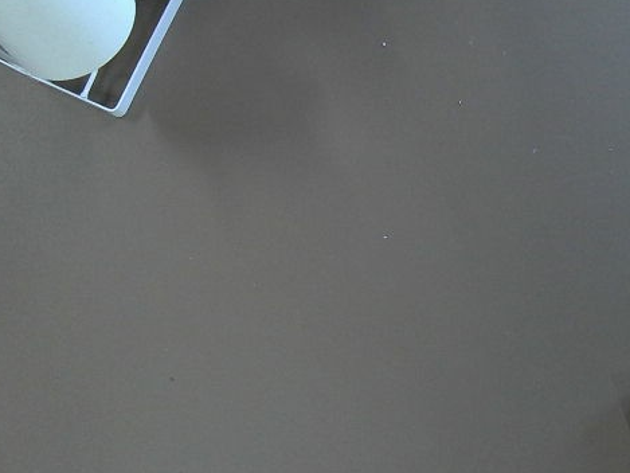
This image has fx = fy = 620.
The direct distance between the surface at [191, 304] and the surface at [270, 31] works out to 7.6 inches.
From the viewpoint of this photo, the surface at [263, 350] is 16.2 inches away.
The segment joining the surface at [100, 94] and the surface at [251, 186] has a length of 4.8 inches.
Measured from the camera, the surface at [409, 276] is 16.1 inches away.
